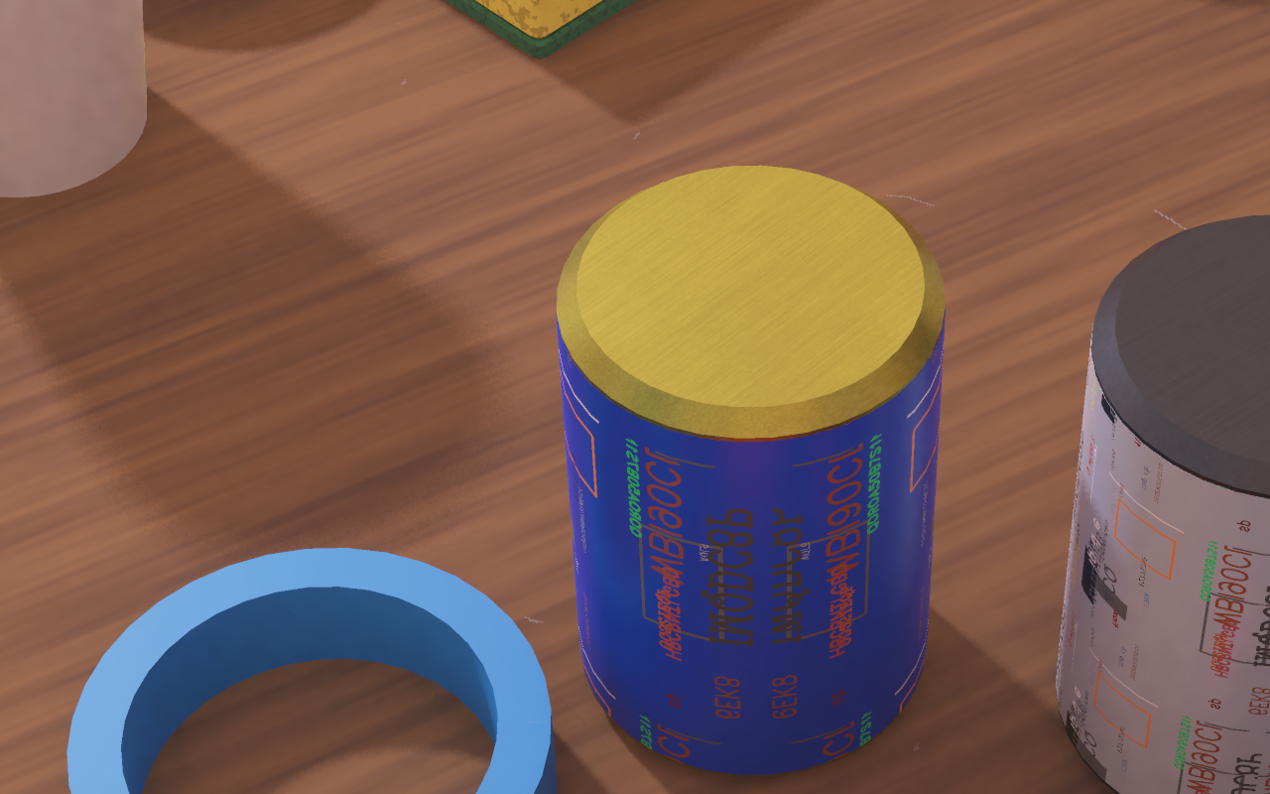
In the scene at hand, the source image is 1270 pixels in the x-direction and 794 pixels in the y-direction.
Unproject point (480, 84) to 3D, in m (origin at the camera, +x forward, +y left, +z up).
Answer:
(0.796, 0.040, 0.081)

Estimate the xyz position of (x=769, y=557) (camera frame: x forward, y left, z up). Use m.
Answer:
(0.585, -0.025, -0.030)

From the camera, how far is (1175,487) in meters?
0.558

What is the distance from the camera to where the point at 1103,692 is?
61.3 centimetres

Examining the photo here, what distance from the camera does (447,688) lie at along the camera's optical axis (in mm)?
657

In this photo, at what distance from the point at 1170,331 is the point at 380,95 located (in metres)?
0.286

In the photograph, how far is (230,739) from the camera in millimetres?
651

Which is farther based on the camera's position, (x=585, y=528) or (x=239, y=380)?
(x=239, y=380)

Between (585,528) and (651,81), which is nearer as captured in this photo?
(585,528)

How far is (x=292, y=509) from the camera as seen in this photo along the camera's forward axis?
0.696 metres

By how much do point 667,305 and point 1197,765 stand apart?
140 millimetres

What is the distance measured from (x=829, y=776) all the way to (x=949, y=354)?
0.126 metres

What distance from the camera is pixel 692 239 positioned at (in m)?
0.592

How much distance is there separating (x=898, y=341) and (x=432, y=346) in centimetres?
18.6

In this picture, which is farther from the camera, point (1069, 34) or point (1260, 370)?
point (1069, 34)

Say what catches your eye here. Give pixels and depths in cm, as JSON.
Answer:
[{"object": "can", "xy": [752, 464], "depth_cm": 56.6}]

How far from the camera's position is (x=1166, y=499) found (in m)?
0.562

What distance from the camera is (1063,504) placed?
0.689 metres
